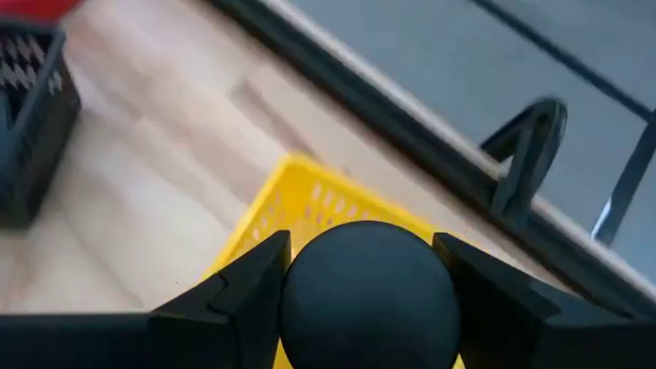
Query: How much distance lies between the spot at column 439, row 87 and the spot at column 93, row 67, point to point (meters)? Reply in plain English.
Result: Best guess: 1.24 metres.
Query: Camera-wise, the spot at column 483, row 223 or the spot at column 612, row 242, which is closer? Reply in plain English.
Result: Pretty sure it's the spot at column 483, row 223.
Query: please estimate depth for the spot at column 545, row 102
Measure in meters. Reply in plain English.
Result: It's roughly 0.23 metres from the lens.
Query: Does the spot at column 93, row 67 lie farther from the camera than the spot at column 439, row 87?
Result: No
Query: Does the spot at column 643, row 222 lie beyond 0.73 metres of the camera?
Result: Yes
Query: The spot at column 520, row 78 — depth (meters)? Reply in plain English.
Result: Looks like 1.44 metres.
